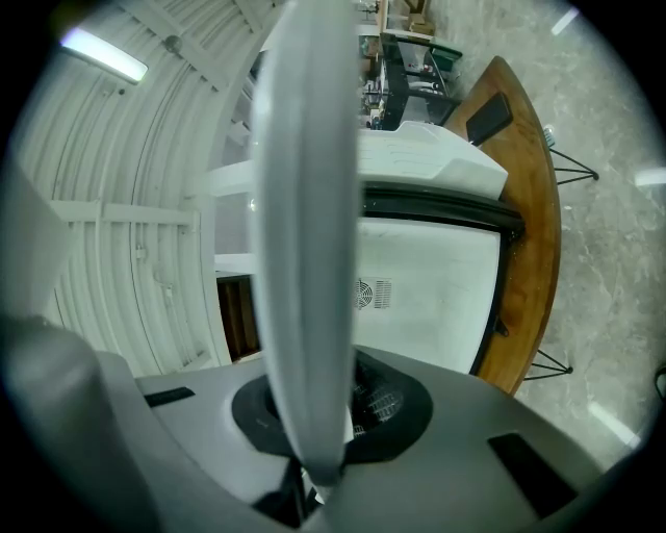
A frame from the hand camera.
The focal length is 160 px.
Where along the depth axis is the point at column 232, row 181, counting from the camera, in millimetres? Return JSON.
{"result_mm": 1272}

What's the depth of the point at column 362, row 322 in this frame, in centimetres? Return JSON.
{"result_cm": 47.7}

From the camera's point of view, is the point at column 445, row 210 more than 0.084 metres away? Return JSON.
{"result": true}

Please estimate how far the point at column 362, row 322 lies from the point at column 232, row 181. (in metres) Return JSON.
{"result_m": 1.669}

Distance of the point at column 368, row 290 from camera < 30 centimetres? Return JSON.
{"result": false}

